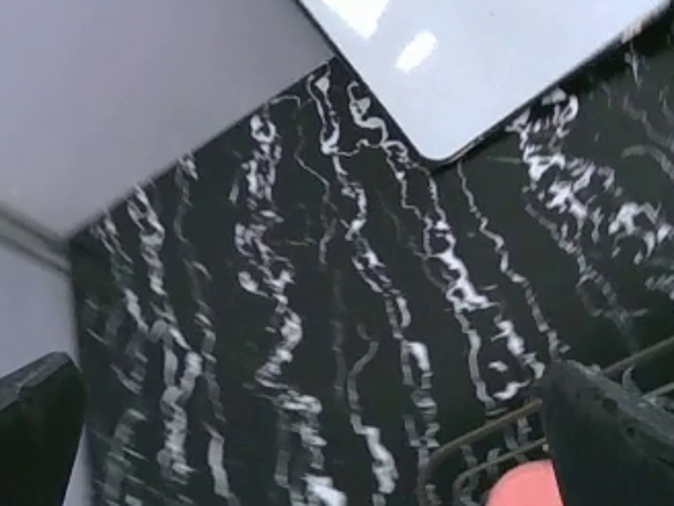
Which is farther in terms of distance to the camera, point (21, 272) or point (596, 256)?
point (21, 272)

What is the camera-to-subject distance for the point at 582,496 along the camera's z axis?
126 millimetres

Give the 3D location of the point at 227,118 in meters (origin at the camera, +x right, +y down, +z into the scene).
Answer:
(-0.115, -0.140, 0.836)

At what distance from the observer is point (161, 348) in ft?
2.482

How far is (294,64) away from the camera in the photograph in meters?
0.802

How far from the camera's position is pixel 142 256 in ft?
2.712

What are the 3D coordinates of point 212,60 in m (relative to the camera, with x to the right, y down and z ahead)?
(-0.120, -0.184, 0.770)

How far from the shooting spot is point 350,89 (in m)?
0.773

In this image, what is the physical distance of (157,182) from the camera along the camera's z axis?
865 millimetres

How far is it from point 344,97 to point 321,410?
0.307 m

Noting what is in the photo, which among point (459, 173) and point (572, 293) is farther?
point (459, 173)

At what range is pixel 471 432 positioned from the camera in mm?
566

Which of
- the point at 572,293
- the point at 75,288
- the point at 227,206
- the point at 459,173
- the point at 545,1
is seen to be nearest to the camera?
the point at 572,293

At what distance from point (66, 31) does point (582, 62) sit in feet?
1.434

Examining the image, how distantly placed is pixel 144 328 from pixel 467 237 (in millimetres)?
336

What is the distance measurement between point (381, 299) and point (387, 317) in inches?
0.71

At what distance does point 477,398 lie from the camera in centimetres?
57.5

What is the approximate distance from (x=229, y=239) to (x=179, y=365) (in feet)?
0.422

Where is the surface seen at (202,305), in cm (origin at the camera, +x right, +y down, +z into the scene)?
(-12.7, 4.9, 75.3)

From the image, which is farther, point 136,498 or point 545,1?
point 136,498

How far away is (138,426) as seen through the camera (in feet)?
2.395

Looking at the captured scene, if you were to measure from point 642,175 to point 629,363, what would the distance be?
5.55 inches

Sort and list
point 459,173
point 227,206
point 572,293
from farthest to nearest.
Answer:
point 227,206 > point 459,173 > point 572,293
